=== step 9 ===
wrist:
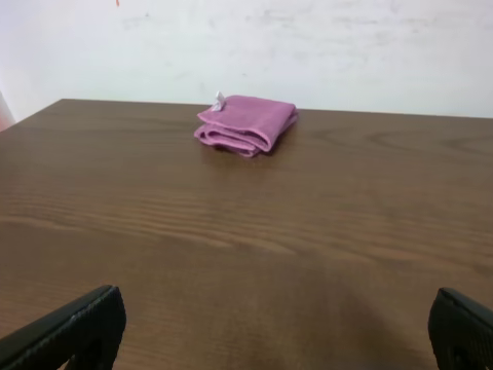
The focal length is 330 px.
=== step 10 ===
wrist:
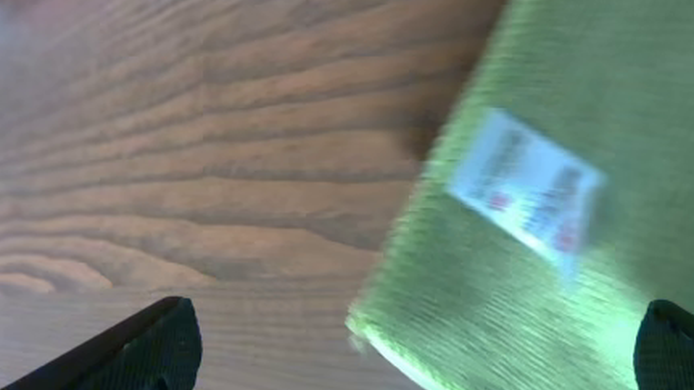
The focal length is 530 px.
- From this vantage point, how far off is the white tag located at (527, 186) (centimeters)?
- ~11.7 cm
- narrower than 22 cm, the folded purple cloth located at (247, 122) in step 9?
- yes
